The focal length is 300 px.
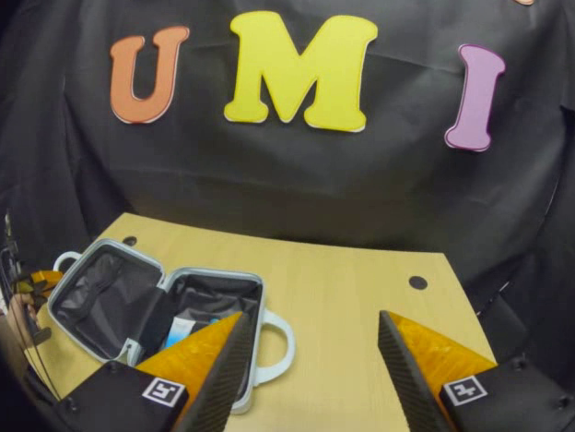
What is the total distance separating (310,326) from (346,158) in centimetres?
46.4

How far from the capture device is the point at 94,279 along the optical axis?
0.618m

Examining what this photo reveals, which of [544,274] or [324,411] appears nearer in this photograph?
[324,411]

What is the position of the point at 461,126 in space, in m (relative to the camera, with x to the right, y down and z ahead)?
(0.437, -0.255, 0.594)

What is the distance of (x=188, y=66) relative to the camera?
672mm

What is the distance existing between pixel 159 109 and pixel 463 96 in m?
0.864

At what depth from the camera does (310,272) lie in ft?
2.433

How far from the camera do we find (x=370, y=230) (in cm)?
81.3

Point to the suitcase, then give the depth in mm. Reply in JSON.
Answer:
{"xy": [95, 303], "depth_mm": 549}

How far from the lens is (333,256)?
81.0 centimetres

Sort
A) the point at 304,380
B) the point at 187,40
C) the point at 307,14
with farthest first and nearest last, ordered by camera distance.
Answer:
the point at 187,40 → the point at 307,14 → the point at 304,380

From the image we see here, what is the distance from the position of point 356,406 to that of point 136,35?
121.7 cm

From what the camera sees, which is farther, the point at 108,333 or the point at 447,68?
the point at 447,68

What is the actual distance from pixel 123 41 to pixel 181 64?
11.45 inches

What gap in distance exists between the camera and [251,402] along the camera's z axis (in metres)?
0.392

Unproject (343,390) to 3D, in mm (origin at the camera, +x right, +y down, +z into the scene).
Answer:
(89, 364, 426)

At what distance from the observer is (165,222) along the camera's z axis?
0.932 metres

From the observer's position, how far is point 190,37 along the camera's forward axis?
62.6cm

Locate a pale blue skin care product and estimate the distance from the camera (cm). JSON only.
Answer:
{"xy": [180, 329], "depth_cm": 54.0}
